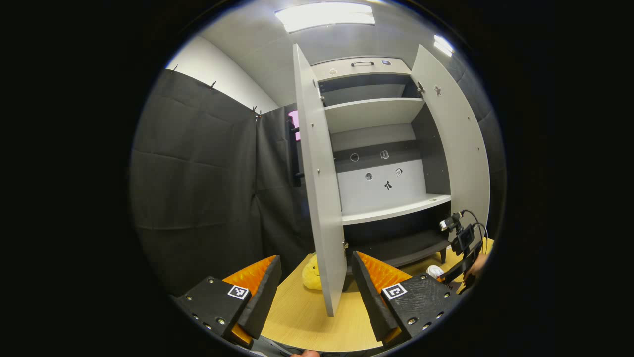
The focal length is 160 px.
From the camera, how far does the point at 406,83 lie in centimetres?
55.4

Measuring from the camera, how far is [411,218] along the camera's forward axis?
0.62 meters

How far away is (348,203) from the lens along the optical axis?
2.350 ft

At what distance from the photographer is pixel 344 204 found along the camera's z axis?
2.359ft

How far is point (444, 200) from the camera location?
0.41 meters

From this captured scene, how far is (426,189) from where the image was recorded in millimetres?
632

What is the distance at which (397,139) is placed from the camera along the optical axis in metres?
0.70

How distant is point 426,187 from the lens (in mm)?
631

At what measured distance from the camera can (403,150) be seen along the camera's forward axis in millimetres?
687
